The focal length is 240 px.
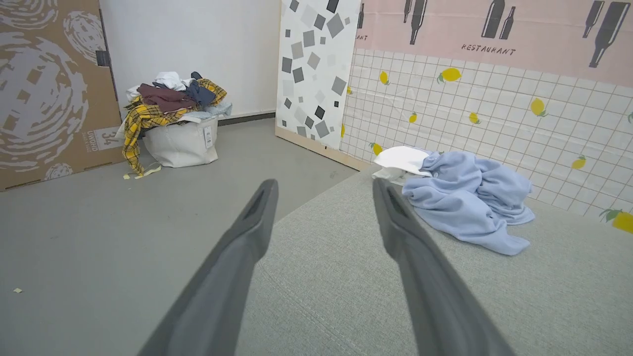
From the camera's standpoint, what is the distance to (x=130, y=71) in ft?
4.230

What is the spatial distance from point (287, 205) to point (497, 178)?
0.772 m

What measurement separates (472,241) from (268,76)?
6.212 ft

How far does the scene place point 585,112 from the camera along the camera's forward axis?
0.727 meters

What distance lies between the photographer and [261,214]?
0.285 feet

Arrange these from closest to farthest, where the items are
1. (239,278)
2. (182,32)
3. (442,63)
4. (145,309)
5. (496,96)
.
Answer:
(239,278)
(145,309)
(496,96)
(442,63)
(182,32)

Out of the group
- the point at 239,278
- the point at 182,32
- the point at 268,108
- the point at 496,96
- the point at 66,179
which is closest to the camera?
the point at 239,278

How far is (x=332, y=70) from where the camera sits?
1.264 metres

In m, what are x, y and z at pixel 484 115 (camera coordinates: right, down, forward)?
(0.646, -0.207, 0.909)

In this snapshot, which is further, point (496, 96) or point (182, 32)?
point (182, 32)

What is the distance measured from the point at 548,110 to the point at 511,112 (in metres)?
0.104

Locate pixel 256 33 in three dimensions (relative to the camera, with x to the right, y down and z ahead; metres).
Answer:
(-0.428, -0.973, 1.706)

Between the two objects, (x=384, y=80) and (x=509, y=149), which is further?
(x=384, y=80)

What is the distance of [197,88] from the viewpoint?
1.144 metres

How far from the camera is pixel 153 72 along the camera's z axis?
4.492 ft

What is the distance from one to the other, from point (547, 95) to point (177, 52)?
178.9 centimetres

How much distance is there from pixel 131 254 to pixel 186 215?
21.9 cm

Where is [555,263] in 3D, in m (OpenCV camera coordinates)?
(0.320, 0.125, 0.306)

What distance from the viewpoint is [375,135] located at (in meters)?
1.225

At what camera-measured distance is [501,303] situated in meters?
0.256

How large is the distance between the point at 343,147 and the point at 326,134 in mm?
133

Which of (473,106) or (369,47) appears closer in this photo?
(473,106)

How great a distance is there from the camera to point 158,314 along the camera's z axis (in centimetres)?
57.8
